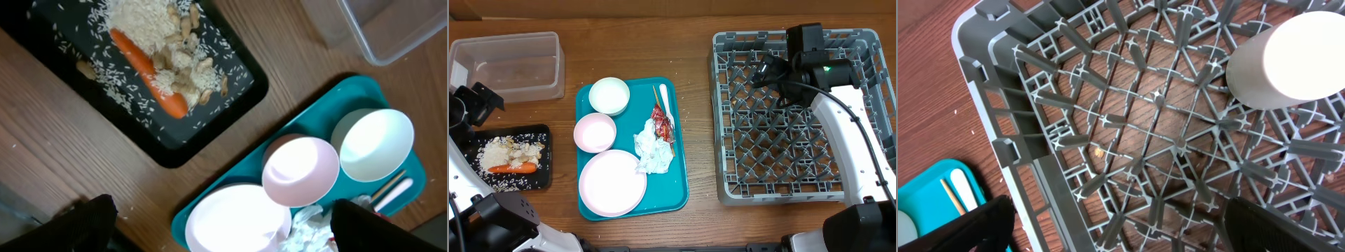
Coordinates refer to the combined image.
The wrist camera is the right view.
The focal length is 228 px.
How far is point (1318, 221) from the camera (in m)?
0.241
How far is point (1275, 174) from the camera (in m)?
0.212
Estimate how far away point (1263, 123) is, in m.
0.247
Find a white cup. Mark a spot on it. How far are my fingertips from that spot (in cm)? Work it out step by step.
Where the fingertips would meet: at (1119, 208), depth ≈ 9.5 cm
White cup: at (1292, 59), depth ≈ 15.7 cm
Forward = object depth - fingertip depth = 15.7 - 9.5 = 6.2 cm
Right of the fingertips ≈ 12.1 cm
Down from the fingertips ≈ -8.0 cm
Total distance = √(forward² + right² + down²) = √(6.2² + 12.1² + (-8.0)²) = 15.8 cm
